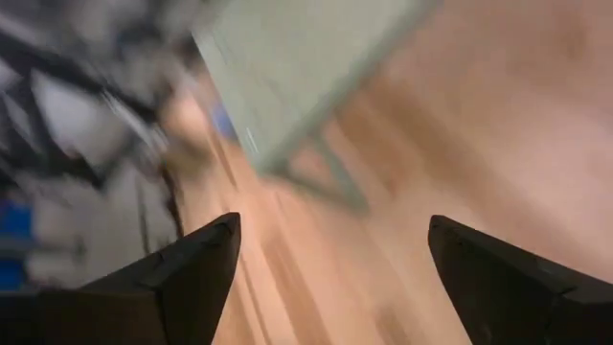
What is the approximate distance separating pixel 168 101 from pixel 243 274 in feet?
1.606

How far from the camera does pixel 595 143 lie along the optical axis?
221 mm

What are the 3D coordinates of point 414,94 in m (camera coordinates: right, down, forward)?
(0.111, -0.083, 0.322)

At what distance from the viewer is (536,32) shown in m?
0.264

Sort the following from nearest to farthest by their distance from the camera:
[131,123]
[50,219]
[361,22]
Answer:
[361,22]
[131,123]
[50,219]

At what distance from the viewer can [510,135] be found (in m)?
0.256

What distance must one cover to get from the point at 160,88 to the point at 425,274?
70.2 cm

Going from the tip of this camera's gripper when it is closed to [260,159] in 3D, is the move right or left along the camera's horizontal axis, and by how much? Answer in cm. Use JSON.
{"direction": "left", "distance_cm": 4.2}

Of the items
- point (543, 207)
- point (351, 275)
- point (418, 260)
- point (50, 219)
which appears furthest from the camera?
point (50, 219)

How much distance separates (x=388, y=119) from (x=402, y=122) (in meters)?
0.017

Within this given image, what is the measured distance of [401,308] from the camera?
0.273 metres

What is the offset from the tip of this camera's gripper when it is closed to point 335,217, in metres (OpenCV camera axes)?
(0.021, 0.028, 0.232)

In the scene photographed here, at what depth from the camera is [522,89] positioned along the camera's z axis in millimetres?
259

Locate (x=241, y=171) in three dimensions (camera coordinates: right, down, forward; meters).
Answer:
(-0.097, -0.005, 0.465)

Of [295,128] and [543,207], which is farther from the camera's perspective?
[543,207]

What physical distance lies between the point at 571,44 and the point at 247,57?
10.25 inches

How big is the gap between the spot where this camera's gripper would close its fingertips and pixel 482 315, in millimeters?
49

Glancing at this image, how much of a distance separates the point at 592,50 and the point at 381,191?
19.8 centimetres

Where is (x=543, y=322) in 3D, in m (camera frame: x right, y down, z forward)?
(0.047, 0.030, 0.061)

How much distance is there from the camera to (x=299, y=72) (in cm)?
21.1

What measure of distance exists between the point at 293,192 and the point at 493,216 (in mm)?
219

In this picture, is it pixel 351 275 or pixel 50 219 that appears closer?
pixel 351 275

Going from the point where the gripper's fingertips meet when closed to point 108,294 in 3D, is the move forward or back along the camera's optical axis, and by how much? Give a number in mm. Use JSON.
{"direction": "back", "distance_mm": 63}

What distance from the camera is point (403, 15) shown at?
170mm

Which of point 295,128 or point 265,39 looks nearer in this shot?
point 295,128

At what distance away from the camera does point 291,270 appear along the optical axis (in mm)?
359

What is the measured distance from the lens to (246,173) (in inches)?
17.99
